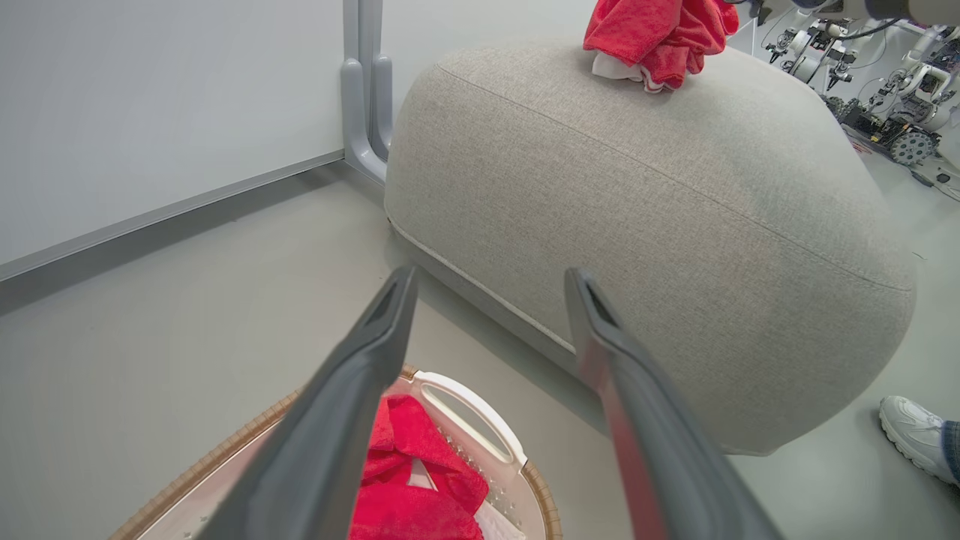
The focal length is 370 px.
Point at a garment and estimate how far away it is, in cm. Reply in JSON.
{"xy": [658, 34], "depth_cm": 33.1}
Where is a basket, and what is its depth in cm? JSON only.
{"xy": [171, 518], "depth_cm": 22.4}
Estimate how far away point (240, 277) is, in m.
0.515
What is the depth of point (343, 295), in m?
0.534
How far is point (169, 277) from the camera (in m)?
0.489
